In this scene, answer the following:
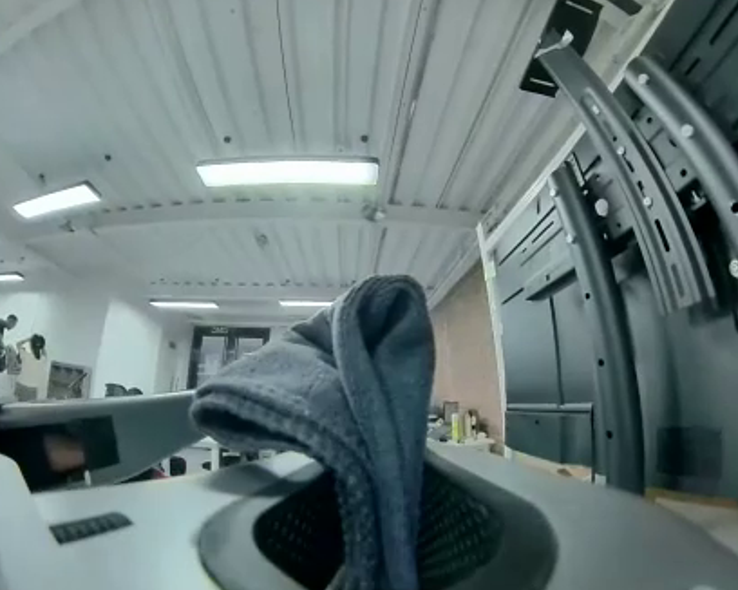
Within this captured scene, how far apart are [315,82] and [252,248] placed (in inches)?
86.60

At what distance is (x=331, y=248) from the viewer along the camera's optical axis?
3260 mm

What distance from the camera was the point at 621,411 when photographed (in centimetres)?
23.0

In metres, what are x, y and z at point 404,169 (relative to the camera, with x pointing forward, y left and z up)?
(2.138, -0.283, 1.038)

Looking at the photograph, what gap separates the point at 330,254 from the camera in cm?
338.3

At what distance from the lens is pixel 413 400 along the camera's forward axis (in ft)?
0.275

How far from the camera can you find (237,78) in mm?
1356

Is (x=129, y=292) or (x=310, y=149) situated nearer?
(x=310, y=149)

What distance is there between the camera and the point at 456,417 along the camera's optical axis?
216.5 centimetres

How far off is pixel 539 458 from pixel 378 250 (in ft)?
9.844

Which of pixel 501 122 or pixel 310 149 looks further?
pixel 310 149

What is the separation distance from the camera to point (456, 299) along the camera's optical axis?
3354 millimetres

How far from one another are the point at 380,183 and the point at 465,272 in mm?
1480

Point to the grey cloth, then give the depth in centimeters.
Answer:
(360, 388), 8.0 centimeters

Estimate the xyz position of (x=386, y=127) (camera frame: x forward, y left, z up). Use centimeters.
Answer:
(173.0, -11.0, 115.5)

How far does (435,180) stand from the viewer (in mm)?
2249

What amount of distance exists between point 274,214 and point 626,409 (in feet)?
8.594
